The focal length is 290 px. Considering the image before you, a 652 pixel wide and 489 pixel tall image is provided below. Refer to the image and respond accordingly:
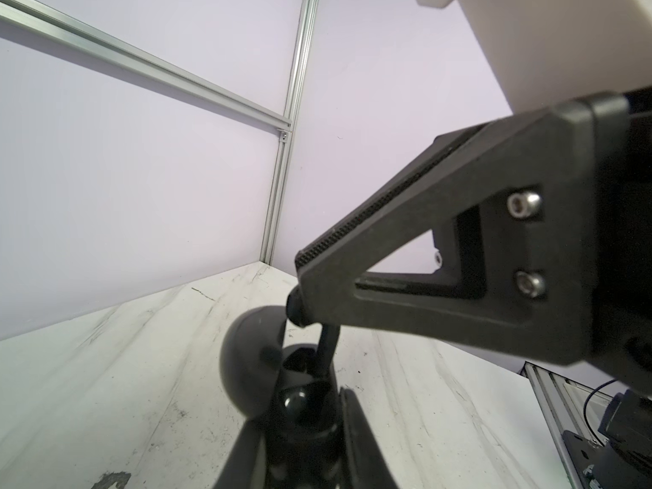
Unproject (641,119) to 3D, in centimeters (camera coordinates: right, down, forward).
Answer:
(7.6, -2.8, 7.4)

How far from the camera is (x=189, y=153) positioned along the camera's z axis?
56.9 cm

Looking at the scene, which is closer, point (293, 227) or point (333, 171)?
point (333, 171)

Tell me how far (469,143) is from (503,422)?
54.1 cm

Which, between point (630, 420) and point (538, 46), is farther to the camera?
point (630, 420)

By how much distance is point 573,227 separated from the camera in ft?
0.251

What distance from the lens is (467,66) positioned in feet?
2.158

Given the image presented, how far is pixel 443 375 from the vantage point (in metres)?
0.558

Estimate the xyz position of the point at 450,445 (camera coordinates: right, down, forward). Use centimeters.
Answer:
(16.8, 25.7, 40.3)

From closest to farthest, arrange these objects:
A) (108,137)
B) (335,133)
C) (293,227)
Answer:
(108,137), (335,133), (293,227)

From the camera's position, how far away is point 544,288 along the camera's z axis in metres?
0.083

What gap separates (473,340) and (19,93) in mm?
523

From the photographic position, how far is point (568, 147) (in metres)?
0.072

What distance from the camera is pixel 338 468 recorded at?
0.067 metres

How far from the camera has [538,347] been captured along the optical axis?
0.281 feet

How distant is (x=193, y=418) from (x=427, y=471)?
289mm

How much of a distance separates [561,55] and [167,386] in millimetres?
453

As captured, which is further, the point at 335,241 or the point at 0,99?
the point at 0,99

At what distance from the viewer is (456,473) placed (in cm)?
36.4

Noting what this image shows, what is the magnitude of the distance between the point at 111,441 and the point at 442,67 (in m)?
0.848

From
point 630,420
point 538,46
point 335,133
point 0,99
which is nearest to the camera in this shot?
point 538,46

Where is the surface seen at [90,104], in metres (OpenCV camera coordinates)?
(-0.344, -0.191, 0.395)

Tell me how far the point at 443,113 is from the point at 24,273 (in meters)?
0.833
